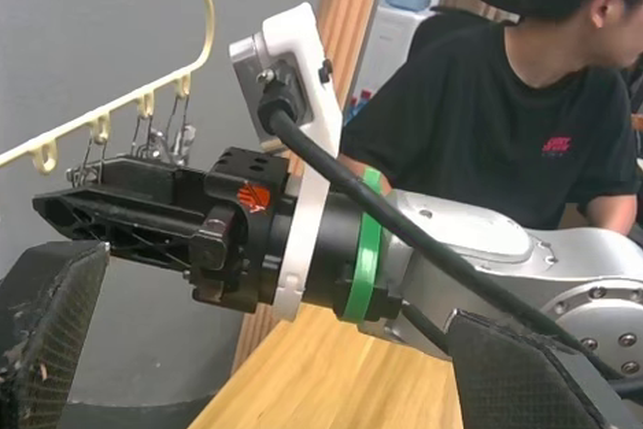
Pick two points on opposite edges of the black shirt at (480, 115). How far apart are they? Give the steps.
True size ~ 46.6 cm
Edge pixels: (383, 86), (635, 162)
Size in the image = sqrt((635 - 383)**2 + (162 - 86)**2) = 263 px
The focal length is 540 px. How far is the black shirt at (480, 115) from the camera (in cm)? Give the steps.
Distance = focal length * true size / size in the image = 540 * 46.6 / 263 = 95.7 cm
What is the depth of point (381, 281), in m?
0.209
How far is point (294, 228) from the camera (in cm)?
20.5
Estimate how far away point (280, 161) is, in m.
0.224
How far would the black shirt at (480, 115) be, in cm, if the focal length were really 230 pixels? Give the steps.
Distance = focal length * true size / size in the image = 230 * 46.6 / 263 = 40.8 cm
